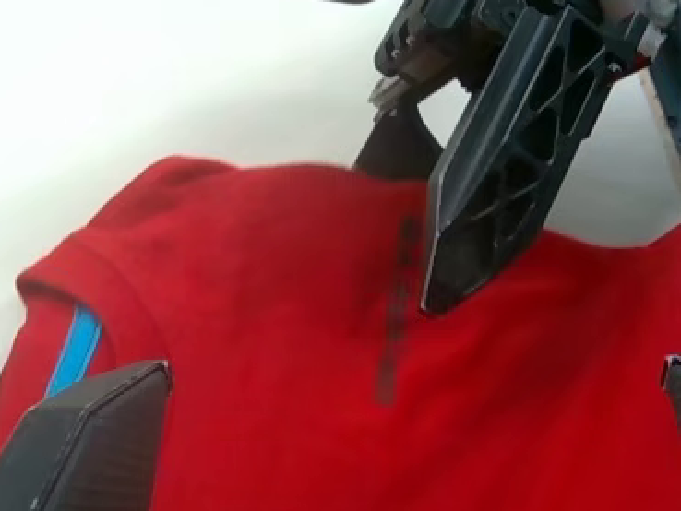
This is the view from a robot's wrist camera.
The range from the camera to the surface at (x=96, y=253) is 24 cm.
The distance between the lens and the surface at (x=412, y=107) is 24 cm.
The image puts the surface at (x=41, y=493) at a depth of 6 cm.
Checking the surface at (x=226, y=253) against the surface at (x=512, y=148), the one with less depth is the surface at (x=512, y=148).
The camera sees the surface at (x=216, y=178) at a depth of 27 cm.
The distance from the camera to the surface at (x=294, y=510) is 18 cm.
